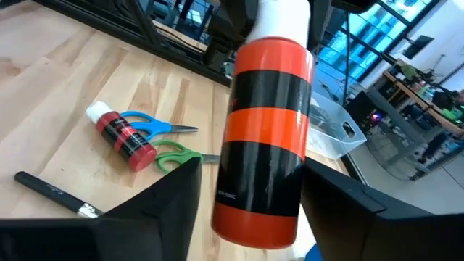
If the wrist camera were rolled a full turn about its viewing axis before the shot, which side of the bottle located at (x=133, y=147) would the handle located at (x=27, y=180) appear on, left or right?
Left.
Which way should I push the handle located at (x=27, y=180) to get it closer to the bottle located at (x=133, y=147): left or right, from the camera's view?
Right.
